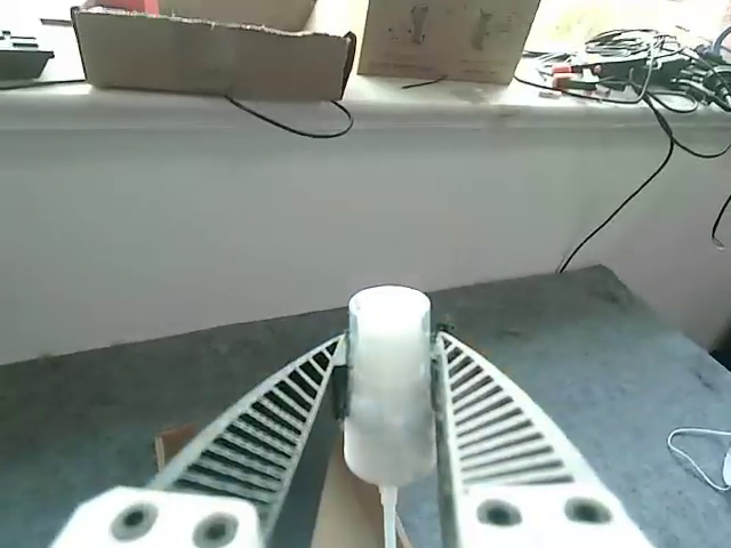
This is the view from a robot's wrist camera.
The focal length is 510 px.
What is the distance between the surface at column 400, row 452 and the surface at column 262, row 22, measured point to point (inches)? Leave out the unit.
15.8
In the actual world, the surface at column 318, row 486 is how far from the surface at column 418, row 185 (inches)? Leave out the unit.
18.4
please estimate depth for the surface at column 318, row 486
[inches] Leave out the unit.
4.2
